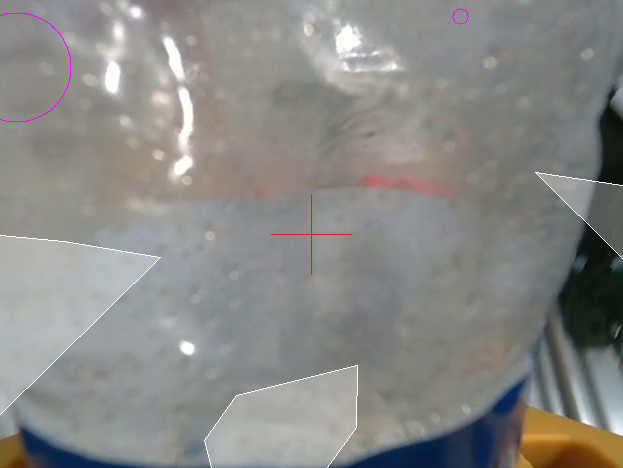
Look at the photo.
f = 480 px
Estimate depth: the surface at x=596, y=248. Measured from the camera, the surface at x=596, y=248 is 41.6 cm away.
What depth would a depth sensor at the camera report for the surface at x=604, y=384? Looking through the camera, the surface at x=604, y=384 is about 37.6 cm away.
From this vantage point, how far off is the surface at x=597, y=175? The range from the camera to the surface at x=597, y=175 is 36.0 cm.
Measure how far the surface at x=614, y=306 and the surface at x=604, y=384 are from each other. The direct distance between the surface at x=614, y=306 and the surface at x=604, y=384 works out to 7.4 cm.
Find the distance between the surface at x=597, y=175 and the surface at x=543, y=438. Measured point to point, the surface at x=597, y=175 and the surface at x=543, y=438 are 34.7 cm apart.
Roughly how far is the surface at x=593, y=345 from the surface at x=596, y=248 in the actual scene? The distance separating the surface at x=593, y=345 and the surface at x=596, y=248 is roughly 8.1 cm.
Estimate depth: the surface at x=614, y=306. The photo places the surface at x=614, y=306 at a depth of 41.5 cm.
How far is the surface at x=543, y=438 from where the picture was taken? The distance from the camera to the surface at x=543, y=438 is 7.1 cm.
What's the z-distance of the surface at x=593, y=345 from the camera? Seen from the camera, the surface at x=593, y=345 lies at a depth of 39.8 cm.
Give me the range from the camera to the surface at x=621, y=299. Seen from the camera, the surface at x=621, y=299 lies at a depth of 41.9 cm.
